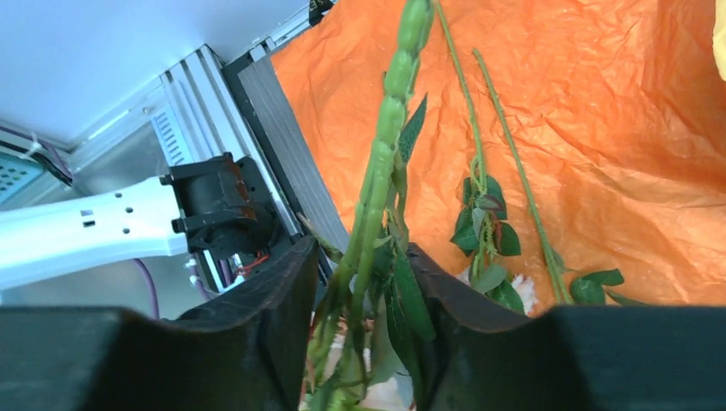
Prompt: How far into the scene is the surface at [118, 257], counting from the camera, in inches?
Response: 12.1 inches.

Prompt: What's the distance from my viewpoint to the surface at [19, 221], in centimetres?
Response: 27.7 centimetres.

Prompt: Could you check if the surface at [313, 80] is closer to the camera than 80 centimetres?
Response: Yes.

